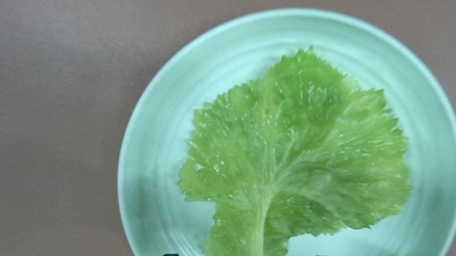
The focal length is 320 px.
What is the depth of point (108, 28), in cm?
18.8
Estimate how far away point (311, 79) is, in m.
0.18
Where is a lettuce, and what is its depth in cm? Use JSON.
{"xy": [297, 157], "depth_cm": 18.5}
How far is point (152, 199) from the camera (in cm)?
19.1
